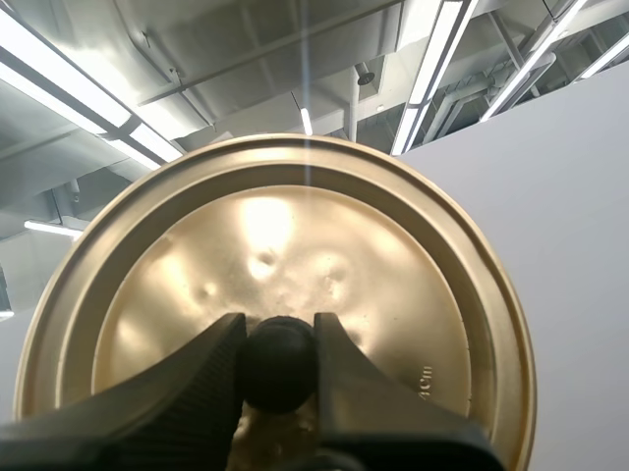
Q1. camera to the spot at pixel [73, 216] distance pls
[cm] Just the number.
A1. 305.2

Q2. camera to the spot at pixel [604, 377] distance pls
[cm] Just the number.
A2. 37.4

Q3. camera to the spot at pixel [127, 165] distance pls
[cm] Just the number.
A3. 291.1

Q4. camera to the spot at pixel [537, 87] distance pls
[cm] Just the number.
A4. 358.7

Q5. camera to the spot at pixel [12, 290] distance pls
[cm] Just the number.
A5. 305.4

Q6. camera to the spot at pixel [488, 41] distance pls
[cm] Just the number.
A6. 298.1

